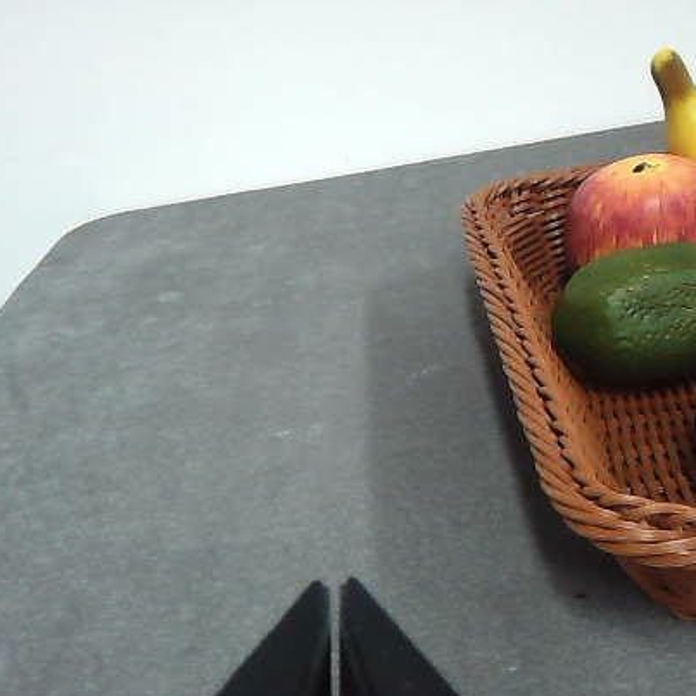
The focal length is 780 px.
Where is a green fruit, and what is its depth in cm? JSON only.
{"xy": [658, 311], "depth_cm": 30.7}
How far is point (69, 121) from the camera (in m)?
0.687
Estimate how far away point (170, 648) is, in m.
0.275
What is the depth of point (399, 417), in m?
0.370
